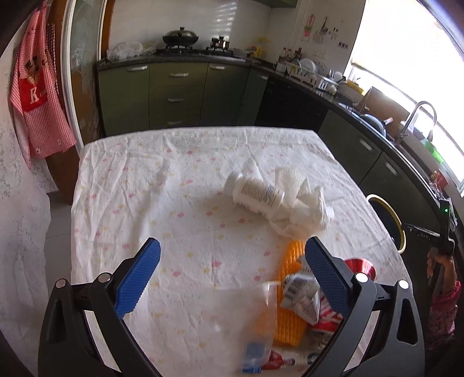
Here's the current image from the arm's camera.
Is the white bottle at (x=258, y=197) narrow enough for gripper fingers that max out at 80mm? Yes or no? -> yes
Going by the photo, to move the white flowered cloth at (x=152, y=184) to where the white bottle is, would you go right or left? -> right
